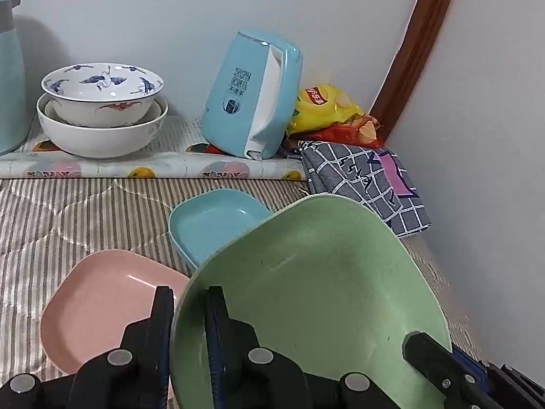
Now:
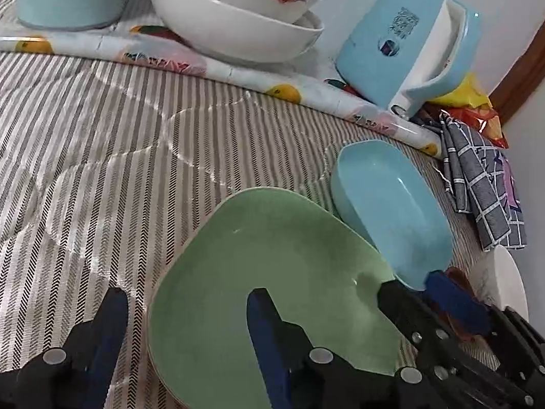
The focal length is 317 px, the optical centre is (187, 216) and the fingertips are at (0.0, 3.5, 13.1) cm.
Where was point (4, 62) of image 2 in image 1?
out of view
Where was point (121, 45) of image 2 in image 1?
[24, 166]
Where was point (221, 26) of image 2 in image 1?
[83, 140]
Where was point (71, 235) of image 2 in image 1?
[5, 294]
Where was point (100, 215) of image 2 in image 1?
[19, 280]
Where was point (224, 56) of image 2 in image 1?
[94, 157]
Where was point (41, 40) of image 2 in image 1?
out of view
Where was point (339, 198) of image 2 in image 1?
[172, 244]
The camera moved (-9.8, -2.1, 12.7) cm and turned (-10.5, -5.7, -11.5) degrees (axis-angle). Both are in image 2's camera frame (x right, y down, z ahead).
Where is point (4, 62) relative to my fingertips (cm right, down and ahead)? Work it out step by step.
Match in image 1: out of view, so can't triangulate
Depth ≈ 23.6 cm
Right of the camera ≈ -17.2 cm
Down from the camera ≈ -14.4 cm
From the fingertips = (right, down, depth) - fingertips = (-17.2, -14.4, 23.6) - (0.0, 3.5, 13.1) = (-17.2, -17.9, 10.5) cm
If I closed now, would that point be between the fingertips? no
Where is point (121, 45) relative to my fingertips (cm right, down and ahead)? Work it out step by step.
Match in image 1: (24, 166)
Lens distortion: too large to triangulate
Depth ≈ 25.2 cm
Right of the camera ≈ -6.0 cm
Down from the camera ≈ -15.4 cm
From the fingertips = (right, down, depth) - fingertips = (-6.0, -15.4, 25.2) - (0.0, 3.5, 13.1) = (-6.0, -18.9, 12.1) cm
If I closed now, would that point be between the fingertips? no
